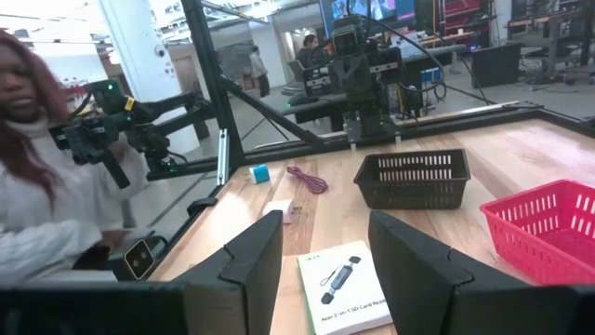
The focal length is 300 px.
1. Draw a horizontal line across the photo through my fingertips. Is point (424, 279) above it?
no
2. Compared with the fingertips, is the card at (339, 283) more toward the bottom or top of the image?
bottom
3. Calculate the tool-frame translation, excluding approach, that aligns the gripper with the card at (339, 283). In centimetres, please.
right: 3.3 centimetres, down: 17.0 centimetres
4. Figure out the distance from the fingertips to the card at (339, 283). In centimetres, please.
23.7 centimetres
